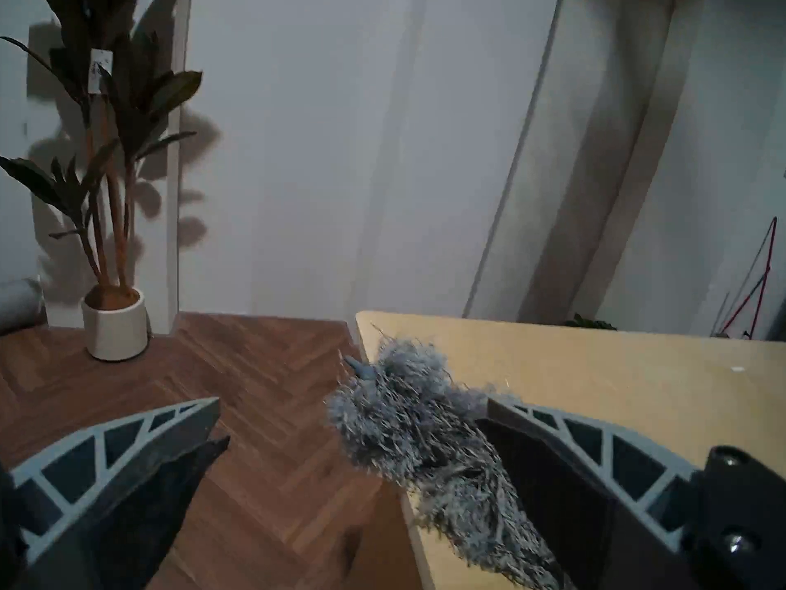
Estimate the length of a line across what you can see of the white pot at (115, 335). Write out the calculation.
Physical size ≈ 21.9 cm
Edges: (84, 332), (147, 322)
Size in the image = sqrt((147 - 84)^2 + (332 - 322)^2) = 64 px
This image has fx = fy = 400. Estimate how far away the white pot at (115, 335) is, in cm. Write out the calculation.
Distance from the camera = focal length * physical size / size in the image = 400 * 21.9 / 64 = 136.9 cm
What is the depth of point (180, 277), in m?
1.71
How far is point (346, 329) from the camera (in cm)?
189.6
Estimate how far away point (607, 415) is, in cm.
40.9
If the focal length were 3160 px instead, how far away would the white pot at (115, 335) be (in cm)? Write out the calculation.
Distance from the camera = focal length * physical size / size in the image = 3160 * 21.9 / 64 = 1081.3 cm
